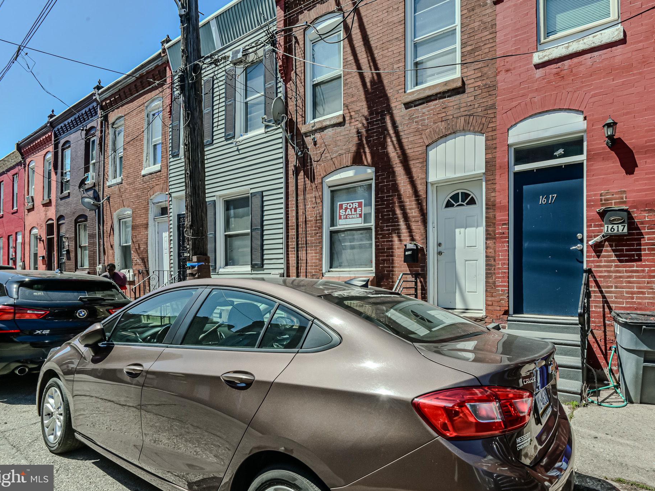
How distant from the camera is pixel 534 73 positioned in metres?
6.46

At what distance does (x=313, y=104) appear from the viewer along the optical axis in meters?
9.66

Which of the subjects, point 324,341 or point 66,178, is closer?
point 324,341

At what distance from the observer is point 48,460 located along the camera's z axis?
3.83 metres

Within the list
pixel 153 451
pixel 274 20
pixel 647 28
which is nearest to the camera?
pixel 153 451

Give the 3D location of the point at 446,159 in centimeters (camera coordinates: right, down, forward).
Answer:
(196, -141, 736)

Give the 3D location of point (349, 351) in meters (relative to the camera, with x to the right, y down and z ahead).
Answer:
(0.11, 0.52, 2.23)

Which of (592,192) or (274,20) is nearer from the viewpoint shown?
(592,192)

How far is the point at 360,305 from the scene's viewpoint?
2599 mm

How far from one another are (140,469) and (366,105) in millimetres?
7186

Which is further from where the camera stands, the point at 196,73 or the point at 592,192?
the point at 196,73

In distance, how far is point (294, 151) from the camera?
9.81m

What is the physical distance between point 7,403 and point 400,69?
759 centimetres

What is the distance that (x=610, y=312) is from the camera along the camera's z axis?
18.3 ft

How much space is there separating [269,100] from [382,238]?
455 cm

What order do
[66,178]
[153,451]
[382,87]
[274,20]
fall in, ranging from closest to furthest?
1. [153,451]
2. [382,87]
3. [274,20]
4. [66,178]

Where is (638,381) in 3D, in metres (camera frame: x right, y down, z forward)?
(3.53, 1.55, 4.99)

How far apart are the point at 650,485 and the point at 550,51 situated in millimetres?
5511

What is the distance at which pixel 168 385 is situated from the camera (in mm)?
2804

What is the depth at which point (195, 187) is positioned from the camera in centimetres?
700

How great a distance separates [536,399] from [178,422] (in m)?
2.00

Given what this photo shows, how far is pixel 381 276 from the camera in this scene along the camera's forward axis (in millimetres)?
8168

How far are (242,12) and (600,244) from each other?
9.45 meters
